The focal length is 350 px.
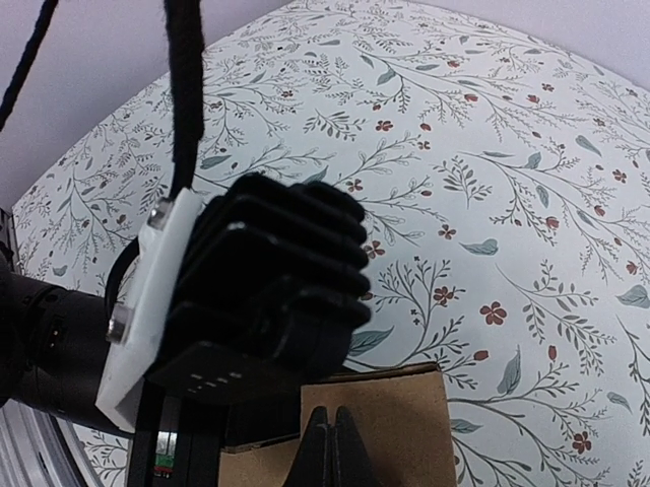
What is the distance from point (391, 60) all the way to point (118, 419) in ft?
1.411

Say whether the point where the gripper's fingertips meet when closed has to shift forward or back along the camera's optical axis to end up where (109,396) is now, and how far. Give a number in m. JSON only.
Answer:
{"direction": "back", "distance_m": 0.032}

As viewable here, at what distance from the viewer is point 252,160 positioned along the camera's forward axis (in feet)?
1.034

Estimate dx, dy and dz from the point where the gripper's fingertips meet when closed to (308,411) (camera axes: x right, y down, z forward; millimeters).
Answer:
(-7, 6, 16)

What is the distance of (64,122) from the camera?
1.384ft

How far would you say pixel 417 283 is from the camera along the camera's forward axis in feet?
0.731

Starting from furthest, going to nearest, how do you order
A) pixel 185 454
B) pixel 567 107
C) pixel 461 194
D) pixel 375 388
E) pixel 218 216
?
pixel 567 107 > pixel 461 194 > pixel 375 388 > pixel 185 454 > pixel 218 216

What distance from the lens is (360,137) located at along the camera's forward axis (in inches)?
12.13

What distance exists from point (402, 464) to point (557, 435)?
5.35 inches

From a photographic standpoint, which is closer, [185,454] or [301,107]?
[185,454]

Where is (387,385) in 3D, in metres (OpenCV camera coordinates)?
(0.020, 0.048, 0.107)

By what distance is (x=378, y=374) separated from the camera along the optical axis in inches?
4.39

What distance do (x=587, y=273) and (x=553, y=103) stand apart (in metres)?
0.208

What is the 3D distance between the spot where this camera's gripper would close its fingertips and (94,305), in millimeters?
97

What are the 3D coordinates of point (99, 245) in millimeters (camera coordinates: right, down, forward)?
(-226, 4, 294)

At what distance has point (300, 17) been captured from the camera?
50.8 cm

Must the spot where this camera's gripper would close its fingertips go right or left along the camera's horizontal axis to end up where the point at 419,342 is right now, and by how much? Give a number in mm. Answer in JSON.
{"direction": "right", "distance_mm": 56}

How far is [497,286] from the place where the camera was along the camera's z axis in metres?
0.211

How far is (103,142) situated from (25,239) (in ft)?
0.563

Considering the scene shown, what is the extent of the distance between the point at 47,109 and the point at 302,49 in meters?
0.407

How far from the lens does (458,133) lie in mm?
293

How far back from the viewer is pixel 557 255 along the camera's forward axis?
0.699 feet

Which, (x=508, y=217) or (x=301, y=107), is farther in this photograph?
(x=301, y=107)

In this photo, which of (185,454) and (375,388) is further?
(375,388)

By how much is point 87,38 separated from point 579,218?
659mm

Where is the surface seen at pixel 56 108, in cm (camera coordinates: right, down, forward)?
(-42.2, -20.8, 40.0)

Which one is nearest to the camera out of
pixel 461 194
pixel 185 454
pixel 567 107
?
pixel 185 454
